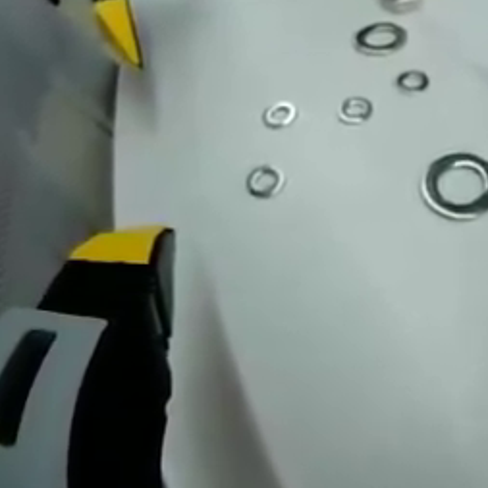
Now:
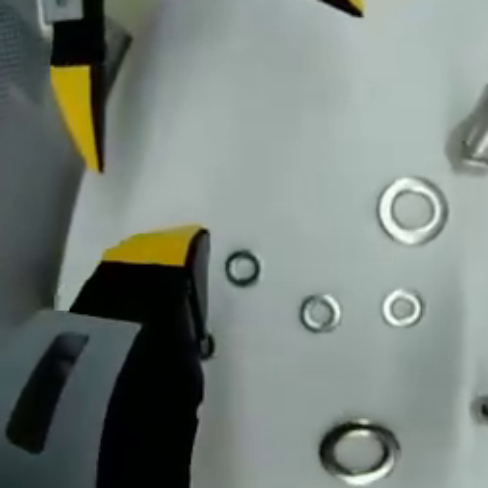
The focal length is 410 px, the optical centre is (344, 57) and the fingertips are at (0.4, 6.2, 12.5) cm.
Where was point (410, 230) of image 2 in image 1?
[382, 47]
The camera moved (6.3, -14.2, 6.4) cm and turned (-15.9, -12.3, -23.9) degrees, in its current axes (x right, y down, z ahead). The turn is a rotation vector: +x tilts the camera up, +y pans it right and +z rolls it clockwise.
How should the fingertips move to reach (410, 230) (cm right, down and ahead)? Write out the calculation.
In image 1: (382, 47)
Lens distortion: large, but it has little effect on this depth
Without the rotation = (382, 47) rotated by (15.9, 12.3, 23.9) degrees = (501, -33)
Disparity in y = -33 − 230 = -263 px
Pixels from centre = -33 − 57 = -90 px
Depth = (focal length × move down − pixels from centre × move ahead) / disparity = (410 × (-14.2) − (-90) × 6.4) / (-263) = (-5822 − (-576)) / (-263) = -5246 / (-263) = 19.9 cm
Right of the camera ≈ 3.5 cm
Down from the camera ≈ 9.1 cm
Offset = (right, down, depth) − fingertips = (3.5, 9.1, 19.9) − (0.4, 6.2, 12.5) = (3.1, 2.9, 7.4) cm
Between the fingers? no
